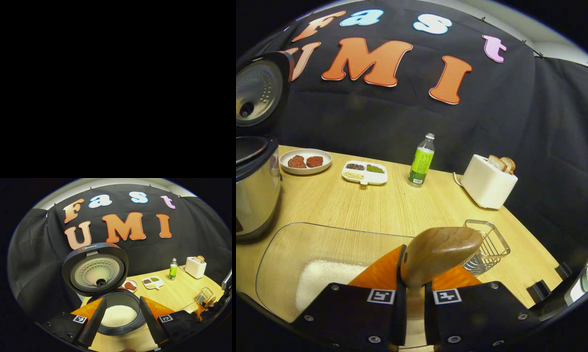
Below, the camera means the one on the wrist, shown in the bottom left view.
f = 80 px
The vector from pixel (147, 218) to the open rice cooker at (116, 313) has a length of 826 mm.
Measured in 3D, the distance from pixel (94, 285) to pixel (152, 274) is 602 mm.
Between pixel (125, 289) and pixel (159, 244), the distance is 563 mm.
Comparing how far pixel (153, 291) and the open rice cooker at (116, 313) are from the camera, the farther is pixel (153, 291).
The distance from pixel (153, 291) to pixel (141, 243) is 465 mm.
With pixel (94, 285) set to zero depth, pixel (147, 218) sits at 216 mm.
